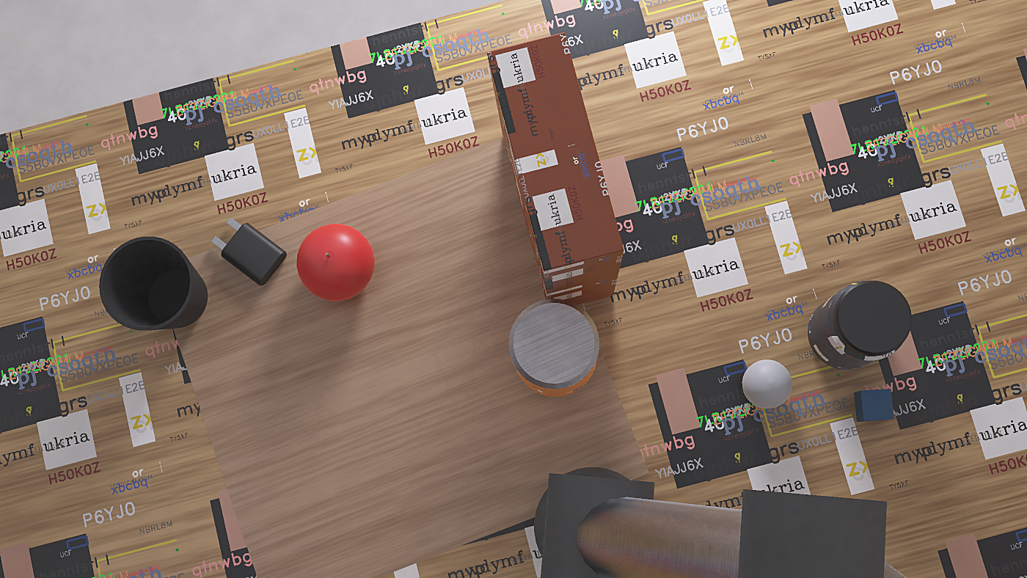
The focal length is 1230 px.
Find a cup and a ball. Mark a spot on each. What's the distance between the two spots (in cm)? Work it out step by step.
Cup: pixel (152, 286), depth: about 113.1 cm
Ball: pixel (766, 383), depth: about 105.5 cm
Gap across the image: about 55.5 cm
Depth gap = 113.1 - 105.5 = 7.6 cm
Distance = sqrt(gap across the image^2 + depth gap^2) = sqrt(55.5^2 + 7.6^2) = 56.0 cm
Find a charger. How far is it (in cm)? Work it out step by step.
Position in the image: (251, 252)
Edges: (235, 266), (261, 233)
Size in pixels = sqrt((261 - 235)^2 + (266 - 233)^2) = 42 px
Physical size: about 3.8 cm
Depth = focal length * physical size / size in pixels = 1230 * 3.8 / 42 = 111.3 cm
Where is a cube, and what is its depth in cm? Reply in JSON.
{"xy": [874, 405], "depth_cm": 106.4}
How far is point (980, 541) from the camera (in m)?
1.068
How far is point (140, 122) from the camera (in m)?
1.160
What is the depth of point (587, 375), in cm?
102.6
